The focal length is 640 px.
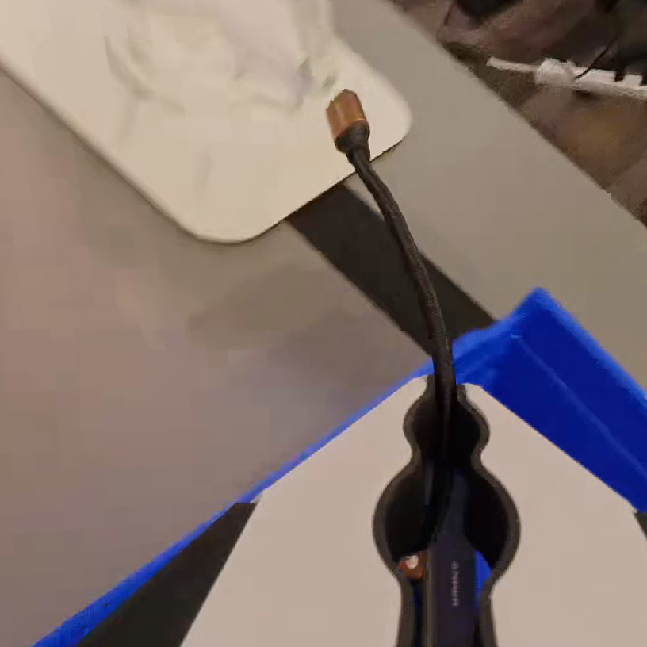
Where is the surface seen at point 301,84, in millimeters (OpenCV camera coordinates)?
(-6, -132, 423)

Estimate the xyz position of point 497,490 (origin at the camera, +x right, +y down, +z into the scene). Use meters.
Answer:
(0.027, 0.026, 0.092)

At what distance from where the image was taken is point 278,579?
8.0cm

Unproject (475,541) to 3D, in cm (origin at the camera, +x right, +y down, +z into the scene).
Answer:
(2.6, 3.8, 10.0)

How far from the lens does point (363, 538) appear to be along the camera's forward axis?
0.085 m

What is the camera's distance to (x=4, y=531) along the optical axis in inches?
10.97

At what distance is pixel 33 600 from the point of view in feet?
0.868

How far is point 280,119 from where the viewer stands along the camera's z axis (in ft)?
1.356

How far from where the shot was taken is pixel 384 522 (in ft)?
0.295

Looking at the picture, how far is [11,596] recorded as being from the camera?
265mm

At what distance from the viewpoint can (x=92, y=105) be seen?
1.309 feet

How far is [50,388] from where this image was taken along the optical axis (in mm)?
315
